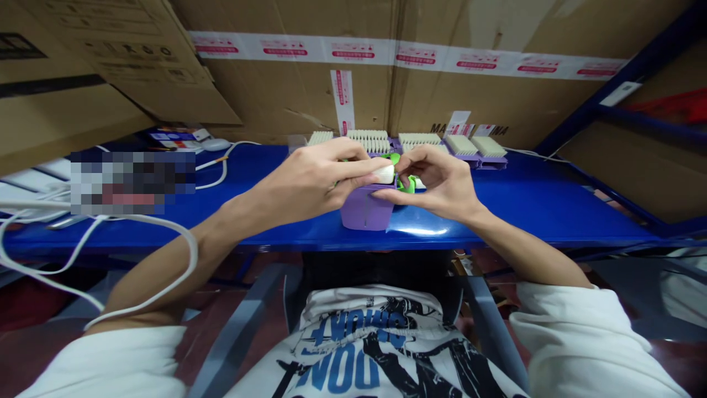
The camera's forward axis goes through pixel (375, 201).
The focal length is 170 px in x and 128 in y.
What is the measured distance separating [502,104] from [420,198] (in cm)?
45.7

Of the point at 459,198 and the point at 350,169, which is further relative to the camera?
the point at 459,198

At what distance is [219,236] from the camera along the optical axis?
0.487 feet

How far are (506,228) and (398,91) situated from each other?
1.435 feet

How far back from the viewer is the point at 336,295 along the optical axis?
15.78 inches

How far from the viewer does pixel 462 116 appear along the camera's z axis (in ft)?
1.478

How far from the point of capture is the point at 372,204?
0.735 ft

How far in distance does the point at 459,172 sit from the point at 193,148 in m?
0.658

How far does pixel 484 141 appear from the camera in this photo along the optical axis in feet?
1.530

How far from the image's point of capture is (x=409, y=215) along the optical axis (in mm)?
388

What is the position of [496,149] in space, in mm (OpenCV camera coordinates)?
(301, -173, 430)

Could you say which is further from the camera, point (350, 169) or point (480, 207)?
point (480, 207)

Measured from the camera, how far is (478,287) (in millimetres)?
416

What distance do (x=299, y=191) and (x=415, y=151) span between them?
11.9cm

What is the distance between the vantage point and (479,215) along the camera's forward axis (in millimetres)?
198

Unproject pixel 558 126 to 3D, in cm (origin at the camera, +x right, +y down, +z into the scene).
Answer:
(50.7, -27.5, 47.8)

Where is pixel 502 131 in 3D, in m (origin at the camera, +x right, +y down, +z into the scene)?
(0.365, -0.267, 0.498)

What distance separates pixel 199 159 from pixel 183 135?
79mm

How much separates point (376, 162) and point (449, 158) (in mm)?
72

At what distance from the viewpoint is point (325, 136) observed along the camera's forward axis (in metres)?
0.446
